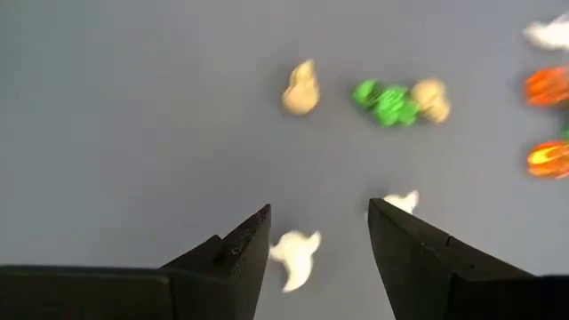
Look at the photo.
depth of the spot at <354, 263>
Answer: The camera depth at the spot at <354, 263> is 15.6 cm.
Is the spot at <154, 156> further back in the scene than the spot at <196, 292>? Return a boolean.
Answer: True
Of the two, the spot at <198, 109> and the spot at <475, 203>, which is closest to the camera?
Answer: Looking at the spot at <198, 109> and the spot at <475, 203>, what sits nearer the lens is the spot at <198, 109>.
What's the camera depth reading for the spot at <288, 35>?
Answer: In this image, the depth of the spot at <288, 35> is roughly 14.0 cm.
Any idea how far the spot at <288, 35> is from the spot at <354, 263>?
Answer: The vector from the spot at <288, 35> to the spot at <354, 263> has a length of 12.4 cm.
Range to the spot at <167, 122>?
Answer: The estimated depth of the spot at <167, 122> from the camera is 12.9 cm.
